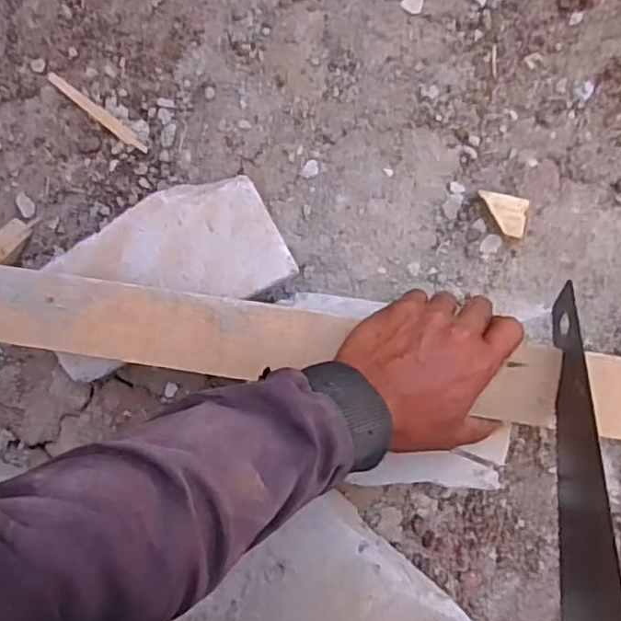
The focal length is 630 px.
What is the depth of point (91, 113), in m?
0.586
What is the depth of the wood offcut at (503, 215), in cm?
54.1
